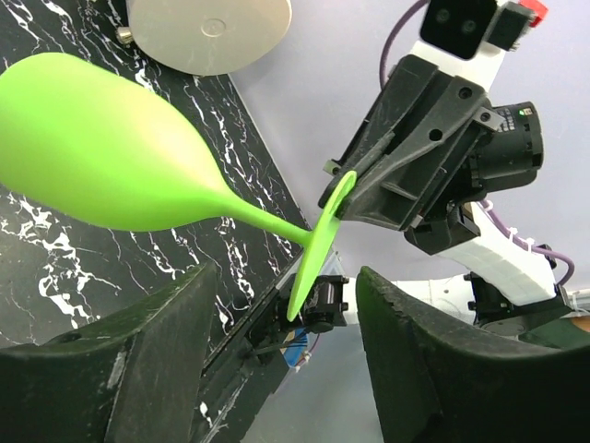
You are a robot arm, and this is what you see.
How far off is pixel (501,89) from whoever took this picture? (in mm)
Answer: 610 mm
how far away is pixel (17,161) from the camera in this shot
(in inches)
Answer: 6.5 in
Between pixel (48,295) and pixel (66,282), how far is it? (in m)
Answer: 0.023 m
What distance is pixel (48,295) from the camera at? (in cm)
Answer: 38.4 cm
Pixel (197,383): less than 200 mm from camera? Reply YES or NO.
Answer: YES
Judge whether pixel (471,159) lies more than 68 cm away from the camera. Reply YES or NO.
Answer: NO
